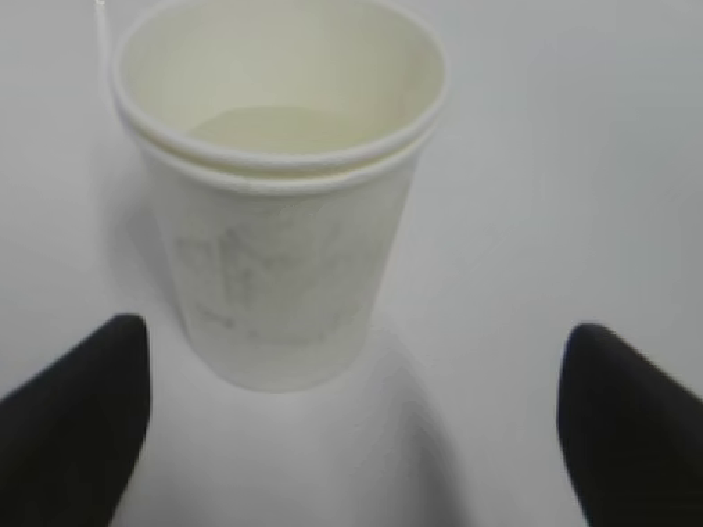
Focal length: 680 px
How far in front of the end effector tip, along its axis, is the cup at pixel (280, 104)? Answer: 8cm
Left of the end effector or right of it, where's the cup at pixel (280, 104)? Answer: left
